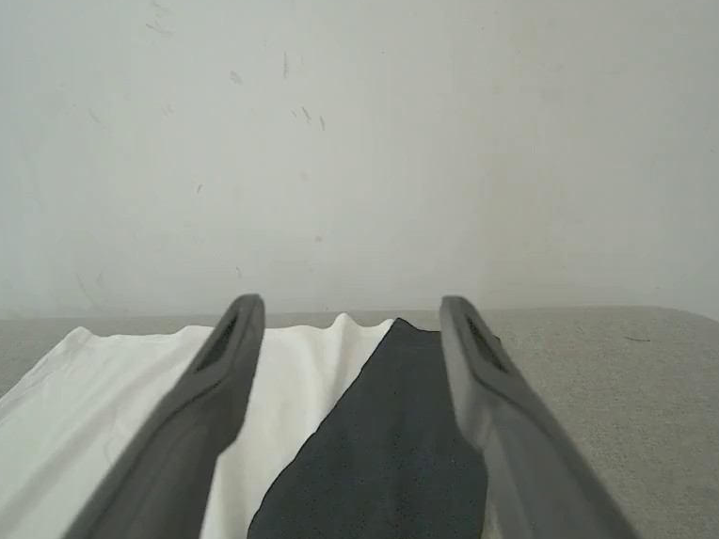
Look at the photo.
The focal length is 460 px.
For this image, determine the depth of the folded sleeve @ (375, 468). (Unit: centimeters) I'd say 30 centimeters.
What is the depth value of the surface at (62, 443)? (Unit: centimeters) 34 centimeters from the camera.
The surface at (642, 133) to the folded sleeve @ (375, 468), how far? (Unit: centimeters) That's roughly 46 centimeters.
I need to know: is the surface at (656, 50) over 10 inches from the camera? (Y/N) Y
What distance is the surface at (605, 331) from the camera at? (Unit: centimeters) It's 45 centimeters away.
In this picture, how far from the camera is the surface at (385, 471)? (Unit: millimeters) 297 millimeters from the camera.
